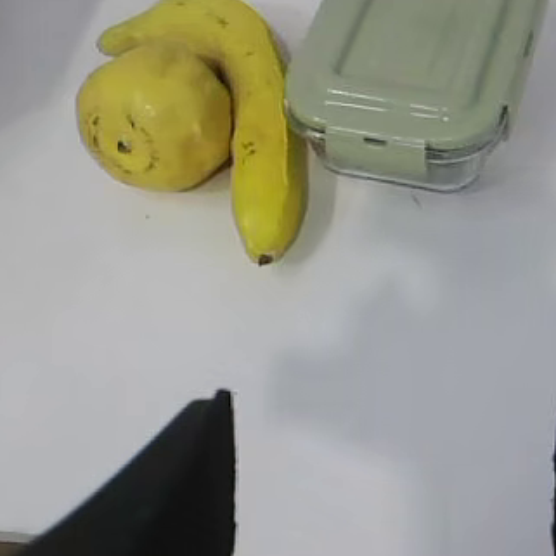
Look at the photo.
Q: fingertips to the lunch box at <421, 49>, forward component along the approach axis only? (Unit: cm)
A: 29.2
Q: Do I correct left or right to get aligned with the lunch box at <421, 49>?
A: right
